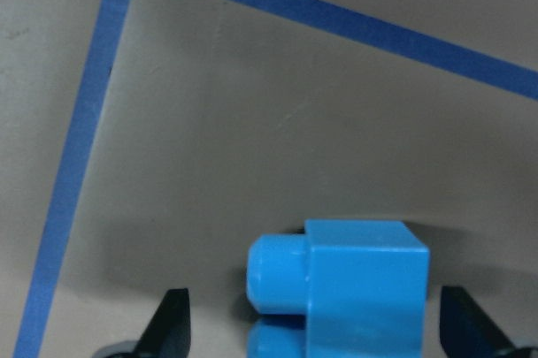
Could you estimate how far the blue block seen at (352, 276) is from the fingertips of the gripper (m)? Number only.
0.038
